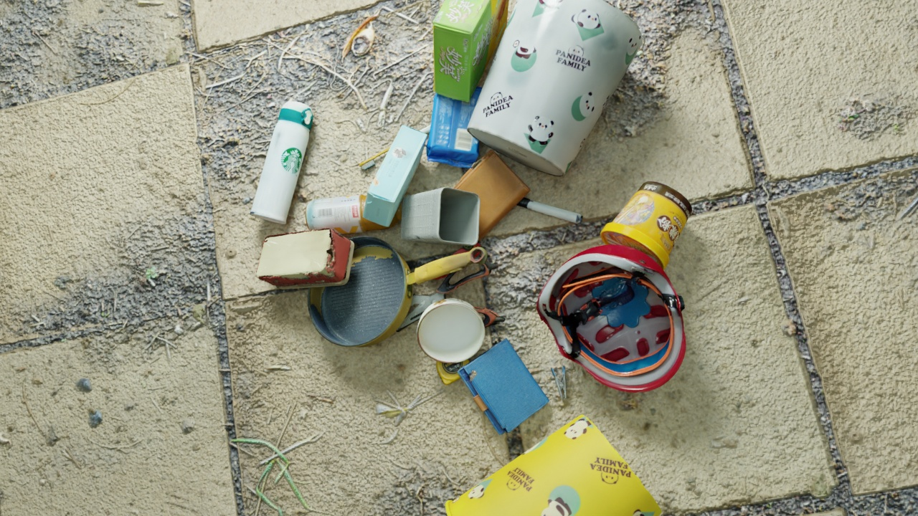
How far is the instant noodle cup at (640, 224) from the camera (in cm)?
108.7
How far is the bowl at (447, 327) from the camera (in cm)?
111.3
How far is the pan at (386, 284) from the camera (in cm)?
111.0
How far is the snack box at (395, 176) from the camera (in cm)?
114.0
